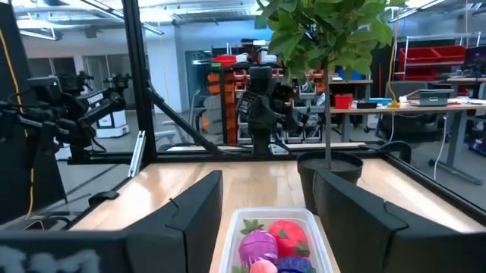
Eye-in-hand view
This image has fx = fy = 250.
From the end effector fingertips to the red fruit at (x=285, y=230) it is 272 millimeters.
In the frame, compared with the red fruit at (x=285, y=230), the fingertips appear higher.
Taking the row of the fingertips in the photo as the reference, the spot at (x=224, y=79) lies above it.
